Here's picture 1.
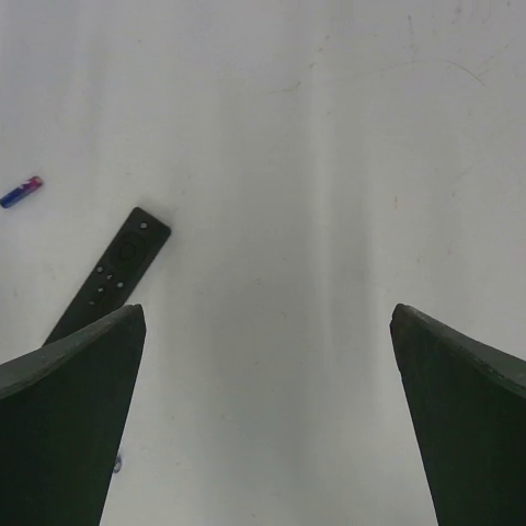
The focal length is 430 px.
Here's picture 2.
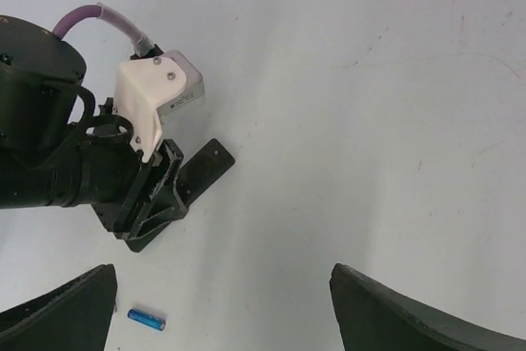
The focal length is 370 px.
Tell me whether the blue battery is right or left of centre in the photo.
Left.

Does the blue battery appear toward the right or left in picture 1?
Left.

